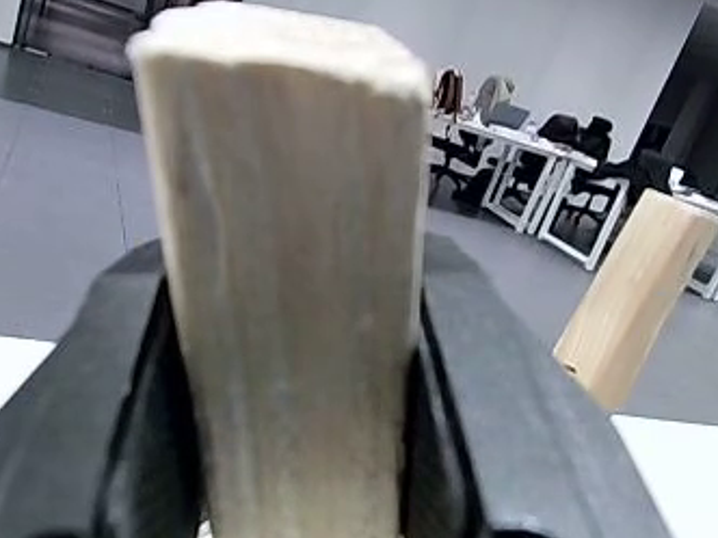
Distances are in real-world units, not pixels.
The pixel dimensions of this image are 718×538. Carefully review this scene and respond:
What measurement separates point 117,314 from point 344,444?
2.9 centimetres

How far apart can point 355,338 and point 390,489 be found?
2.1 cm

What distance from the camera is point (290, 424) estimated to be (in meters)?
0.073

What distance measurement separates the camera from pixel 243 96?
0.059m

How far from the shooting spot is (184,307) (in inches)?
2.67

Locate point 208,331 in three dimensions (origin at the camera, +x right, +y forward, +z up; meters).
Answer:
(-0.016, 0.069, -0.006)

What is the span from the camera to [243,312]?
0.221ft

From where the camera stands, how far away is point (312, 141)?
0.061 m

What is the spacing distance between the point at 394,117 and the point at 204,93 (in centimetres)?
1.8

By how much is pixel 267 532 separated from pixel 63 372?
1.27 inches

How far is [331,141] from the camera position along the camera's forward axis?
0.201ft

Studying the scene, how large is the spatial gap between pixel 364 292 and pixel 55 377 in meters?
0.031

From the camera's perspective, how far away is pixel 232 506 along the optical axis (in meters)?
0.079

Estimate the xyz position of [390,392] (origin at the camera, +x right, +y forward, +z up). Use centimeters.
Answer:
(0.3, 7.2, -1.3)

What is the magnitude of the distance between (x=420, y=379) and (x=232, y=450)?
0.023m

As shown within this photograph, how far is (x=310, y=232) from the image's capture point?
0.213 feet

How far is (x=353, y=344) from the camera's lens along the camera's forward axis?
0.227 feet

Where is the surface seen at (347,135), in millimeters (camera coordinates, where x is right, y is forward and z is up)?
(-1, 61, 13)
